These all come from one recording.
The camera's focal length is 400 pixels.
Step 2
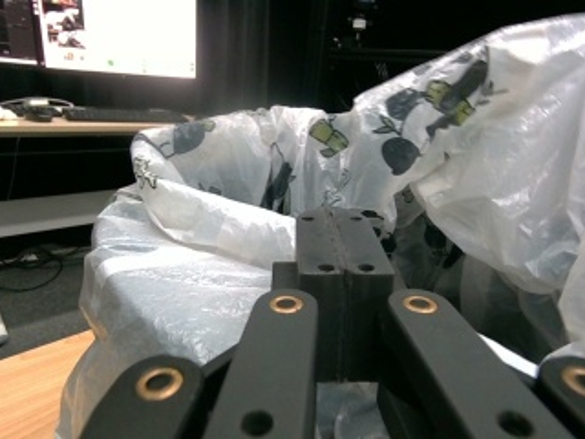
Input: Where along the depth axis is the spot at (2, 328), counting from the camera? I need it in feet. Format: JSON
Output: {"result_ft": 4.4}
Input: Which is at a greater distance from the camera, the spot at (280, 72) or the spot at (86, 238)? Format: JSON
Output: {"result": "spot at (86, 238)"}
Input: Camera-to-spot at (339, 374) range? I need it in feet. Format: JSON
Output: {"result_ft": 0.3}
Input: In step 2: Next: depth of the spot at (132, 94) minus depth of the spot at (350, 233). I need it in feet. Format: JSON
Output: {"result_ft": 5.6}
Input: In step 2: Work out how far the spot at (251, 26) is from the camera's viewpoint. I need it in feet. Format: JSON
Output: {"result_ft": 5.8}
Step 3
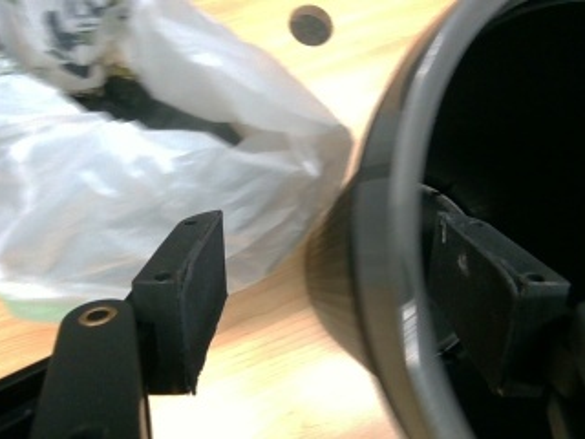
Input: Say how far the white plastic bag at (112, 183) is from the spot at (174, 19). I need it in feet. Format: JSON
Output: {"result_ft": 0.3}
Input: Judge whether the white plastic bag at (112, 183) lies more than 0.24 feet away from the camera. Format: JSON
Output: {"result": true}
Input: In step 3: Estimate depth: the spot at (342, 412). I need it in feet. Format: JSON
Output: {"result_ft": 1.3}
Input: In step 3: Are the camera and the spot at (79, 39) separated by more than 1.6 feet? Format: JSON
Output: {"result": false}
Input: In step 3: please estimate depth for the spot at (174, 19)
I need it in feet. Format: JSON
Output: {"result_ft": 0.6}
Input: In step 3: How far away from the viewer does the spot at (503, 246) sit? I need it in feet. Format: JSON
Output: {"result_ft": 0.3}
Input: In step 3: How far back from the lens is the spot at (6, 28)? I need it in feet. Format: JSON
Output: {"result_ft": 0.7}
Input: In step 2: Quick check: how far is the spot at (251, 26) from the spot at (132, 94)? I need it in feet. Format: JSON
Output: {"result_ft": 2.0}
